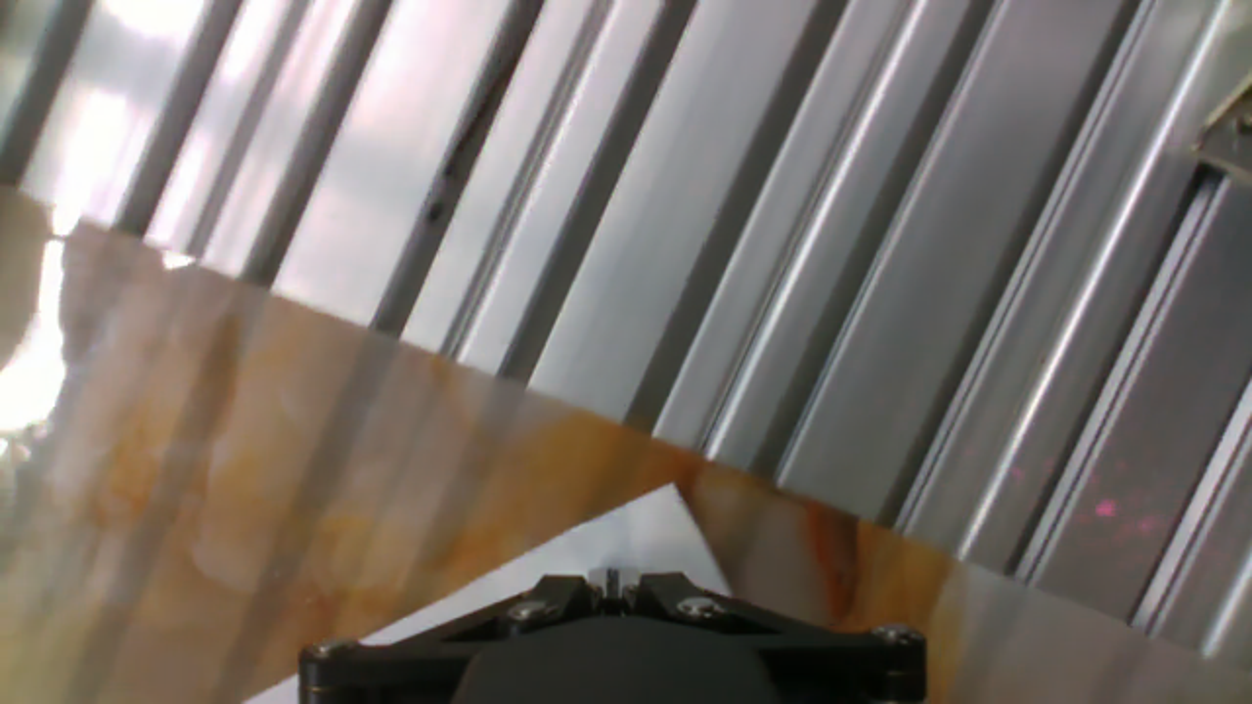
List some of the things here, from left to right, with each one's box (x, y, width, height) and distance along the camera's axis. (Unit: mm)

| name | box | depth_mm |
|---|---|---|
| ribbed aluminum panel | [0, 0, 1252, 667] | 258 |
| white paper sheet | [248, 485, 482, 219] | 261 |

